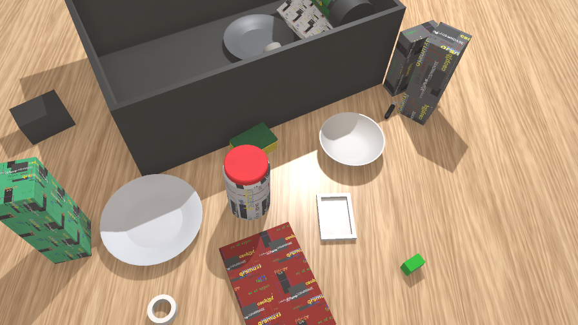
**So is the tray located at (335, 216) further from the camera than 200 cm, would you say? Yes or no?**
No

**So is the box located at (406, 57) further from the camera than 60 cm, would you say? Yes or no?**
Yes

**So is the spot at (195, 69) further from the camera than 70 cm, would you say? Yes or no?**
Yes

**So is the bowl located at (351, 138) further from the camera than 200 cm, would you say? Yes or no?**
No

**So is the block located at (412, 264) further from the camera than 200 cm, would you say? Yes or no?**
No

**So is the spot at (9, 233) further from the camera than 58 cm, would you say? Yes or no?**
Yes

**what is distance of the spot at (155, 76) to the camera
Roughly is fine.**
103 cm

